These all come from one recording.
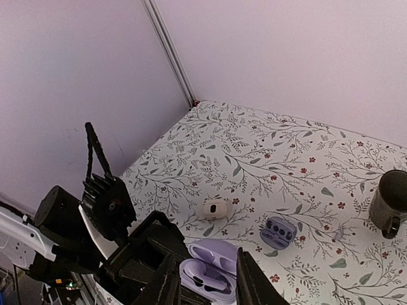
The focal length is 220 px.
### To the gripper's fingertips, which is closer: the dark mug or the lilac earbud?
lilac earbud

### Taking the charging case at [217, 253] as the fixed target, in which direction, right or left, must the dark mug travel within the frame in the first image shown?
left

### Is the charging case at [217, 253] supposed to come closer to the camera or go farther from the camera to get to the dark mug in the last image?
farther

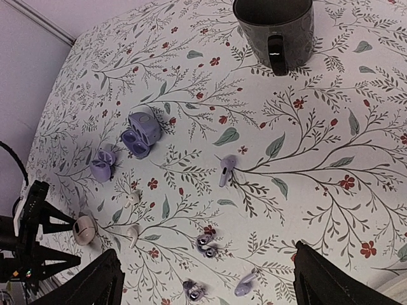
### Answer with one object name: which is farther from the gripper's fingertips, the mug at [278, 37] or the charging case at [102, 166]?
charging case

